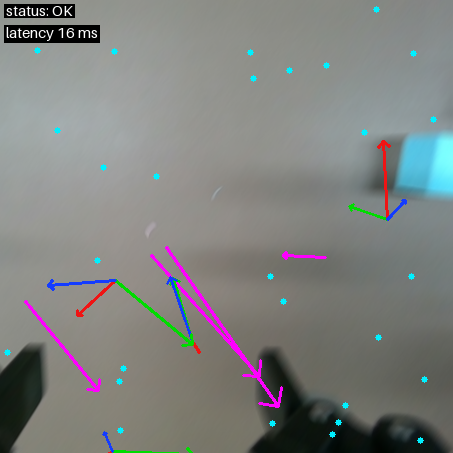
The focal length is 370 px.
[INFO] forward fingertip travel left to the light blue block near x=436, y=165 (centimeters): 20.2
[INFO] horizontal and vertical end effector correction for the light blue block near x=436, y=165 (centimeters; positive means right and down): (26.7, -10.9)
